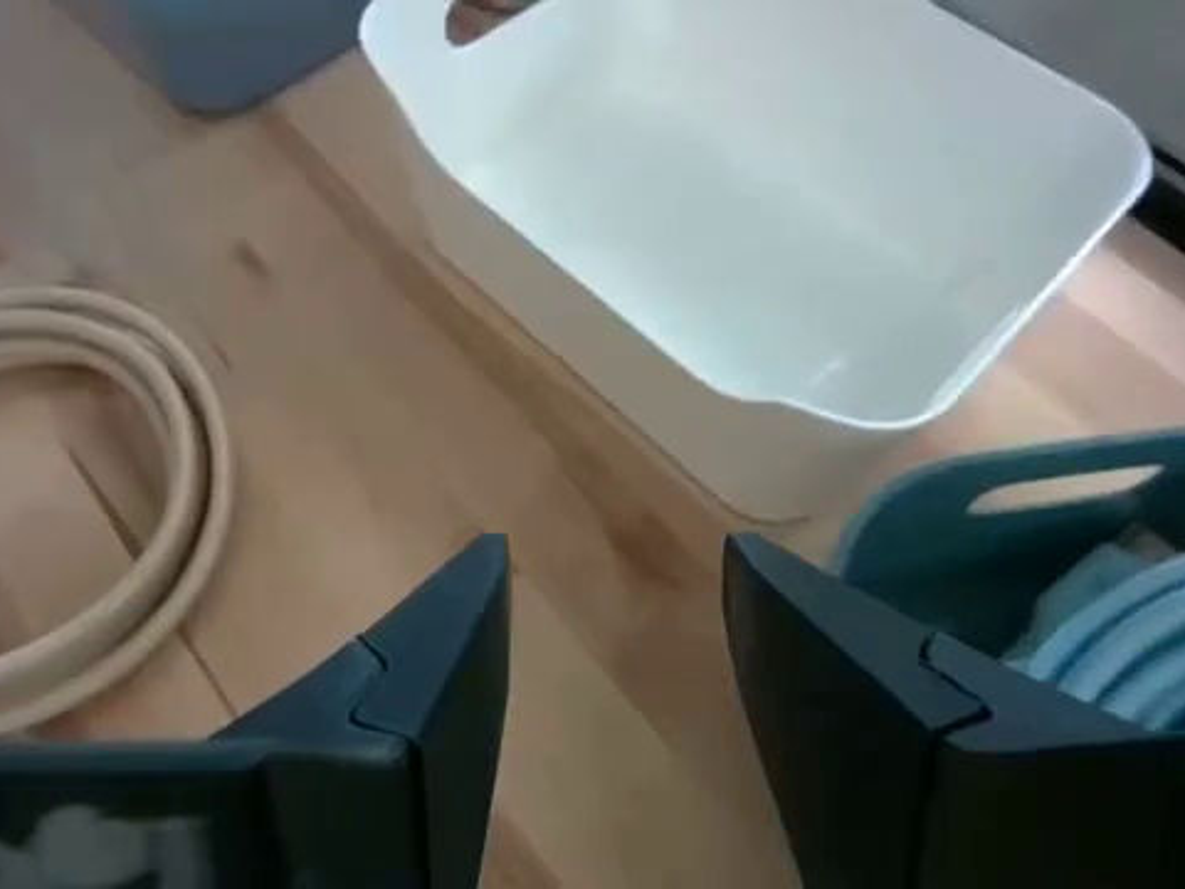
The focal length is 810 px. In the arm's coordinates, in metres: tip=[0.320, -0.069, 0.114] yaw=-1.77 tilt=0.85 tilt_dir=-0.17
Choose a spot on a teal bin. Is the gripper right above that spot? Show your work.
Teal bin: pixel (1057, 507)
Spot straight below the gripper: (611, 727)
Gap right in the image ≈ 0.111 m
Gap up in the image ≈ 0.045 m
Image right, in the arm's axes = (cos(yaw), sin(yaw)) = (cos(-1.77), sin(-1.77)) = (-0.198, -0.980)
Image up, in the arm's axes = (-sin(yaw), cos(yaw)) = (0.980, -0.198)
Move = gap right × image right + gap up × image up = 0.111 × (-0.198, -0.980) + 0.045 × (0.980, -0.198) = (0.022, -0.118) m
Goal = tip + move = (0.320, -0.069) + (0.022, -0.118) = (0.342, -0.187) m
Distance to move = √(0.022² + (-0.118)²) = 0.120 m
Lined up (within 0.02 m)? 0.120 ≥ 0.02, so no
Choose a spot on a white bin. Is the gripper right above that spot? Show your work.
White bin: pixel (761, 198)
Spot straight below the gripper: (611, 727)
Gap right in the image ≈ 0.062 m
Gap up in the image ≈ 0.192 m
Image right, in the arm's axes = (cos(yaw), sin(yaw)) = (cos(-1.77), sin(-1.77)) = (-0.198, -0.980)
Image up, in the arm's axes = (-sin(yaw), cos(yaw)) = (0.980, -0.198)
Move = gap right × image right + gap up × image up = 0.062 × (-0.198, -0.980) + 0.192 × (0.980, -0.198) = (0.176, -0.099) m
Goal = tip + move = (0.320, -0.069) + (0.176, -0.099) = (0.496, -0.168) m
Distance to move = √(0.176² + (-0.099)²) = 0.202 m
Lined up (within 0.02 m)? 0.202 ≥ 0.02, so no
